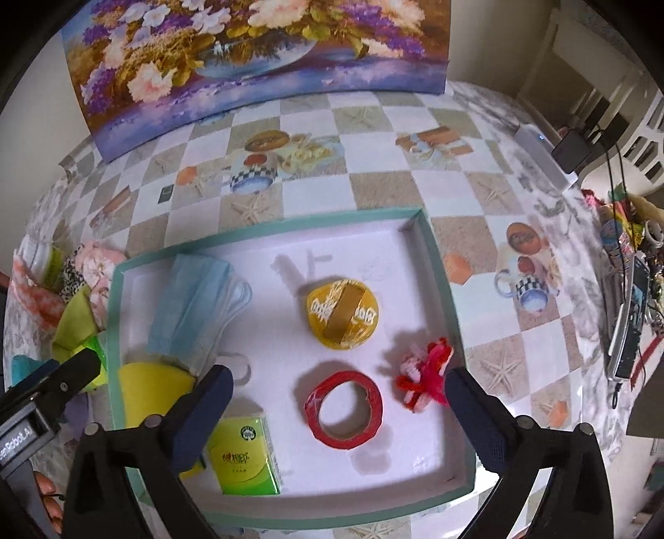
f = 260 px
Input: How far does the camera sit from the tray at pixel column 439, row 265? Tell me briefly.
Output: Depth: 7.0 inches.
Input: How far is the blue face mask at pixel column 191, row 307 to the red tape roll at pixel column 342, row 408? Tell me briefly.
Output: Straight line: 5.3 inches.
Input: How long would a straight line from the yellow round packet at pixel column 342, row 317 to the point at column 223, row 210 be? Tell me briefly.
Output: Best guess: 6.3 inches.
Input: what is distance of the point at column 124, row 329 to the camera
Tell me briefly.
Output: Around 7.2 inches.
